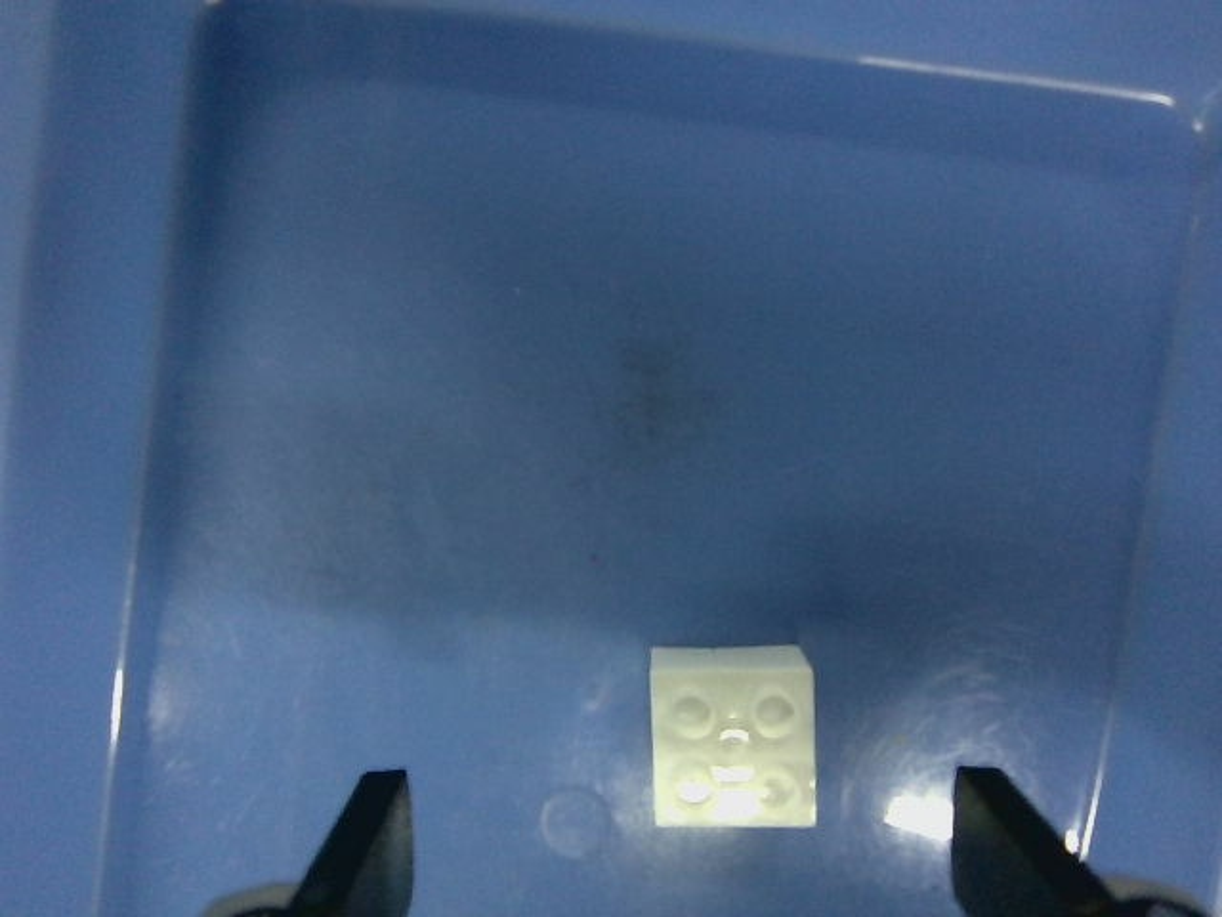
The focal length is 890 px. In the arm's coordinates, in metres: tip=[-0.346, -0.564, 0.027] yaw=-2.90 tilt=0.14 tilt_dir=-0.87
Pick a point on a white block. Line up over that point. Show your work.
White block: at (732, 707)
Spot straight below the gripper: (684, 758)
Offset right in the picture ≈ 0.009 m
Offset up in the picture ≈ 0.010 m
Picture right, in the arm's axes = (cos(yaw), sin(yaw)) = (cos(-2.90), sin(-2.90)) = (-0.971, -0.239)
Picture up, in the arm's axes = (-sin(yaw), cos(yaw)) = (0.239, -0.971)
Move = offset right * picture right + offset up * picture up = 0.009 * (-0.971, -0.239) + 0.010 * (0.239, -0.971) = (-0.006, -0.012) m
New position = tip + move = (-0.346, -0.564) + (-0.006, -0.012) = (-0.352, -0.576) m
Length of the move = sqrt((-0.006)^2 + (-0.012)^2) = 0.013 m
Lined up already (within 0.02 m)? 0.013 < 0.02, so yes
